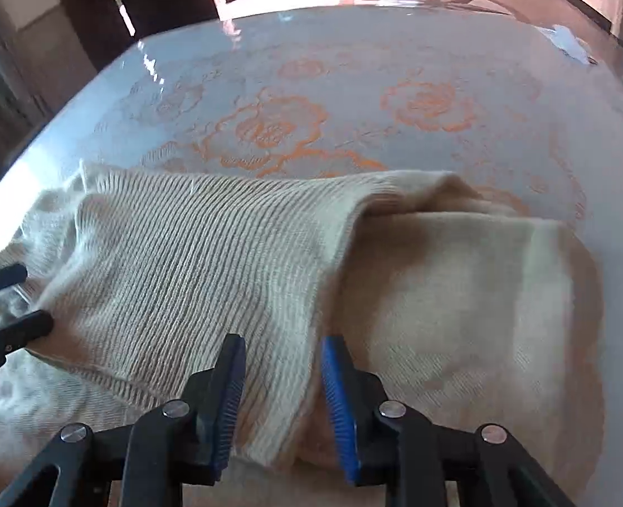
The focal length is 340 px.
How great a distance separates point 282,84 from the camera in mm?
374

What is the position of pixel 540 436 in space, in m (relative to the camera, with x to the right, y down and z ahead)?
(0.110, 0.086, 0.120)

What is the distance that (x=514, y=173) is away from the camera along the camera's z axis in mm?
248

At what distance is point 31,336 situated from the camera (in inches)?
6.97

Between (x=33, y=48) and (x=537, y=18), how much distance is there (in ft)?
15.530

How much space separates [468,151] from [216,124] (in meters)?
0.256

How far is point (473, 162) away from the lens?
261mm

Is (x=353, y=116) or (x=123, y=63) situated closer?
(x=353, y=116)

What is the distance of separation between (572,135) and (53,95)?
3.271 m

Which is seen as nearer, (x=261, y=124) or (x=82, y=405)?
(x=82, y=405)

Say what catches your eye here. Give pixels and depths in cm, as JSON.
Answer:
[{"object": "sweater", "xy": [458, 310], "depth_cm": 16.5}]

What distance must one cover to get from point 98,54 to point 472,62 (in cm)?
361.6

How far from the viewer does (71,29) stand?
2108mm

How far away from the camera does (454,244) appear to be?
0.603 feet

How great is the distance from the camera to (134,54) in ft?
1.913

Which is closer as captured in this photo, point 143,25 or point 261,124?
point 261,124

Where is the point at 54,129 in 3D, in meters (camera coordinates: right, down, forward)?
(-0.453, -0.222, 0.461)

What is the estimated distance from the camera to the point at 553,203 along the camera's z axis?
0.223 meters
